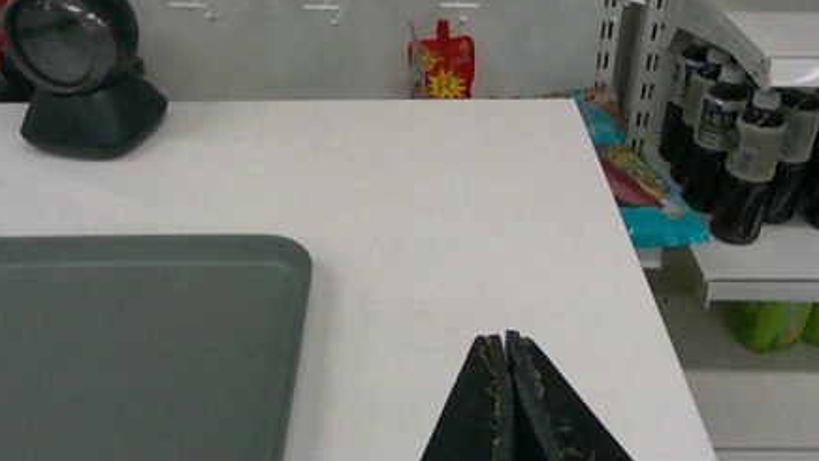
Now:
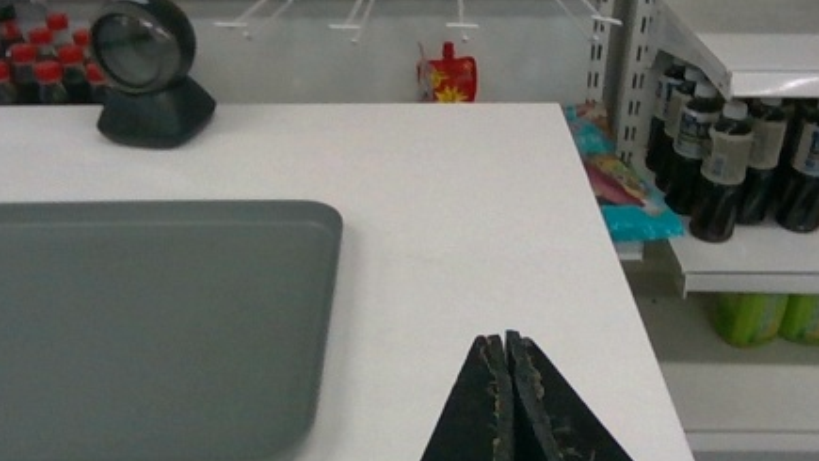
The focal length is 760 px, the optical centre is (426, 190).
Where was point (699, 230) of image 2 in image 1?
[722, 231]
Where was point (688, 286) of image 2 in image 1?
[710, 296]
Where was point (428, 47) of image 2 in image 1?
[420, 27]
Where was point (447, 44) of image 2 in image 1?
[441, 21]
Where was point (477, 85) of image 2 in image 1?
[475, 67]
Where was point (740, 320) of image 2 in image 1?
[762, 324]
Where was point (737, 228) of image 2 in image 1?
[763, 228]
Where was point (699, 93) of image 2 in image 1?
[724, 78]
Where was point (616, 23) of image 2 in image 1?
[636, 1]
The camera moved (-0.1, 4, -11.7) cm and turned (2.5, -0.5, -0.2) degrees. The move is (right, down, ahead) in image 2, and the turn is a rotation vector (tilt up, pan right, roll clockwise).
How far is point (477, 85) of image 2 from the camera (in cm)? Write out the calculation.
Same point in image 1: (475, 67)
Lens distortion: small
Corrected for the turn = (475, 67) rotated by (-2.5, 0.5, 0.2) degrees = (482, 101)
Shift in y = 101 - 85 = 16 px
Pixels from centre = 101 - 190 = -89 px
Depth = (focal length × move down - pixels from centre × move ahead) / shift = (760 × 4 - (-89) × (-11.7)) / 16 = (3040 - 1041.3) / 16 = 1998.7 / 16 = 124.9 cm
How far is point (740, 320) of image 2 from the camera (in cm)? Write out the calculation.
Same point in image 1: (762, 324)
Lens distortion: small
Corrected for the turn = (762, 324) rotated by (-2.5, 0.5, 0.2) degrees = (772, 360)
Shift in y = 360 - 320 = 40 px
Pixels from centre = 360 - 190 = 170 px
Depth = (focal length × move down - pixels from centre × move ahead) / shift = (760 × 4 - 170 × (-11.7)) / 40 = (3040 - (-1989)) / 40 = 5029 / 40 = 125.7 cm
